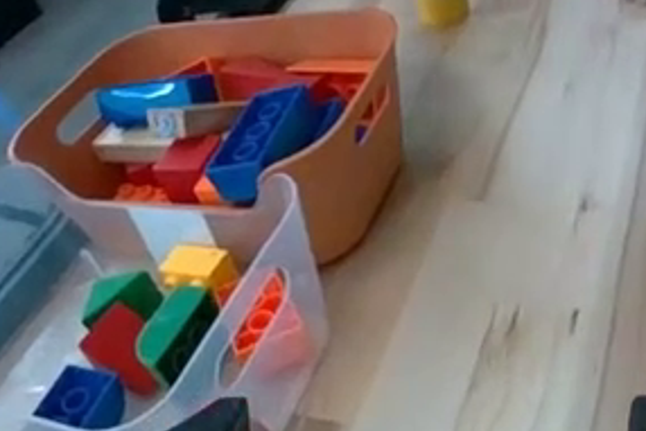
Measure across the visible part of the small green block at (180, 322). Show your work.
Actual size: about 4.5 cm
Opposite edges: (149, 369), (202, 290)
Apparent size = sqrt((202 - 149)^2 + (369 - 290)^2) = 95 px
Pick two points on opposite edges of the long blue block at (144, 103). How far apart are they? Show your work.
Actual size: about 7.5 cm
Opposite edges: (97, 110), (216, 93)
Apparent size = sqrt((216 - 97)^2 + (110 - 93)^2) = 120 px
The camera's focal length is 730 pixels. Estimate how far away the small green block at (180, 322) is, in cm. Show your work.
Distance = focal length * actual size / apparent size = 730 * 4.5 / 95 = 34.6 cm
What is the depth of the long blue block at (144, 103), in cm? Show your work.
Distance = focal length * actual size / apparent size = 730 * 7.5 / 120 = 45.6 cm
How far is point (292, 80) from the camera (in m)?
0.413
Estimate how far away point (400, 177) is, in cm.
43.3
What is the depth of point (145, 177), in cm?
44.5
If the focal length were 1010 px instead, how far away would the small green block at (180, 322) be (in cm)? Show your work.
Distance = focal length * actual size / apparent size = 1010 * 4.5 / 95 = 47.8 cm
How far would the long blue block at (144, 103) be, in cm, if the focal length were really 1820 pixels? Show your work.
Distance = focal length * actual size / apparent size = 1820 * 7.5 / 120 = 113.8 cm
